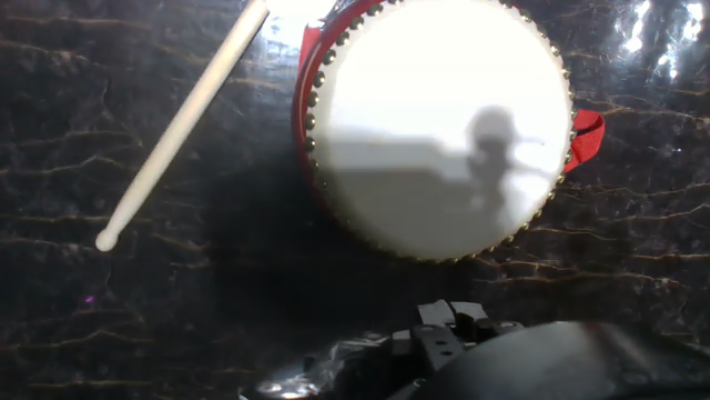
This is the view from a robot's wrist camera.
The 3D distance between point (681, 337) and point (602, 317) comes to 9 cm.
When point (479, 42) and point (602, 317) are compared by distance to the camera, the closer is point (479, 42).
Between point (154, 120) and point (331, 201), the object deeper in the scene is point (154, 120).
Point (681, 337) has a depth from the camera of 49 cm.
